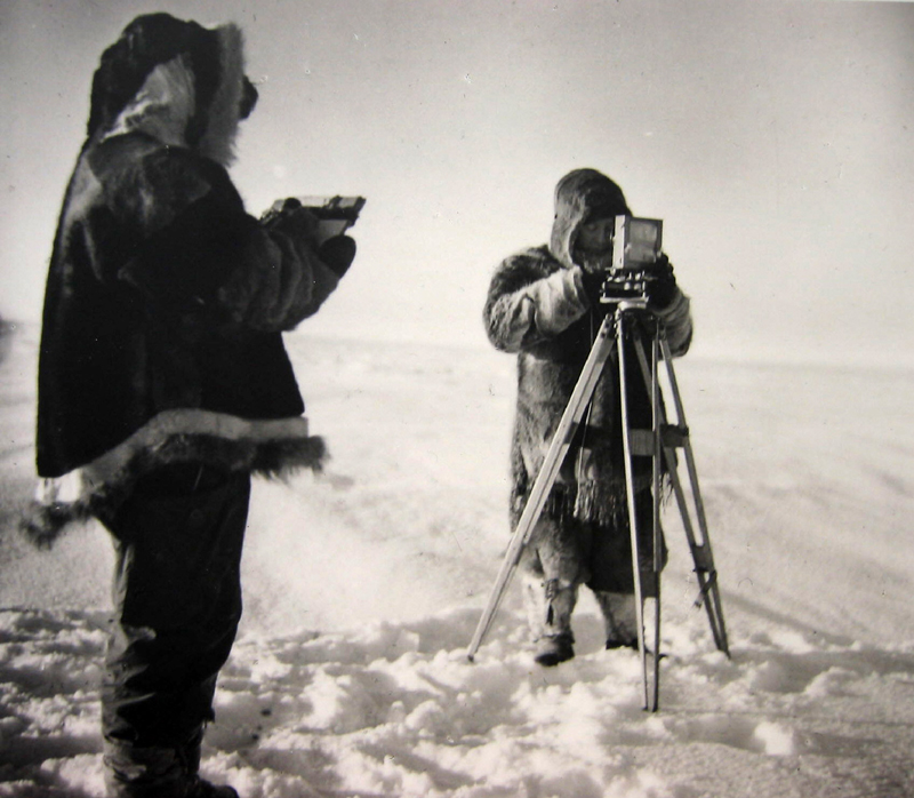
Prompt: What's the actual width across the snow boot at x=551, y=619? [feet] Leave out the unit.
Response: 0.4

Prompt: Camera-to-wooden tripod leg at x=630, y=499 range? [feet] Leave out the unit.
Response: 8.4

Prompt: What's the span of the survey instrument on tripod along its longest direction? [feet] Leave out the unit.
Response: 4.8

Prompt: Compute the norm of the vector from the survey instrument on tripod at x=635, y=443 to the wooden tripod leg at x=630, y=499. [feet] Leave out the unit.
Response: 0.6

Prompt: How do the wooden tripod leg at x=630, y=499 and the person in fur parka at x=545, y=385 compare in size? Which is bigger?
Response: person in fur parka

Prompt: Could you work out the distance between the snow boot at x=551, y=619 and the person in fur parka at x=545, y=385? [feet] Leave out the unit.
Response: 2.4

